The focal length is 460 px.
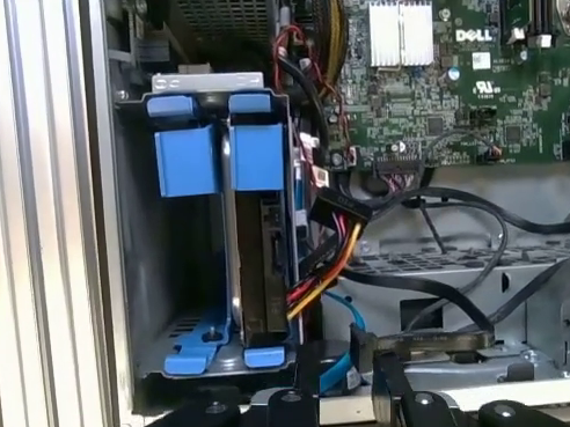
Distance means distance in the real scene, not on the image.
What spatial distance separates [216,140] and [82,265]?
0.198 meters

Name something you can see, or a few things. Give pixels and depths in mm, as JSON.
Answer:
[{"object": "disk", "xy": [256, 250], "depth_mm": 194}]

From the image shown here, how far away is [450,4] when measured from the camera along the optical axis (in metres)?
0.324

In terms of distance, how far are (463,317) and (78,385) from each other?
0.278m

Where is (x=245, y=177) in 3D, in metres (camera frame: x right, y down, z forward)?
(-0.016, -0.014, 0.188)

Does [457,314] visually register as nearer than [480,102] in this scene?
Yes

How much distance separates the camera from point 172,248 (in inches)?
10.38

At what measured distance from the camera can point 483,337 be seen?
6.66 inches

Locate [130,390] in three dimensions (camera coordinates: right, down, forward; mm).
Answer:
(-60, 68, 177)

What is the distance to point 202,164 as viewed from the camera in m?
0.188

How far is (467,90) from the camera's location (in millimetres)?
326

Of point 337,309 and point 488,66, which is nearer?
point 337,309

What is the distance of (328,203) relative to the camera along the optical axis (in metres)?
0.183

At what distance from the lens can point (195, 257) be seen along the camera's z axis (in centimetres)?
31.1

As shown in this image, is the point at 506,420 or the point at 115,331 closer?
the point at 506,420

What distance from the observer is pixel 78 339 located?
1.119 ft

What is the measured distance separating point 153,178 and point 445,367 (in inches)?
6.32

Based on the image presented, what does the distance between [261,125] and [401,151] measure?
0.534ft
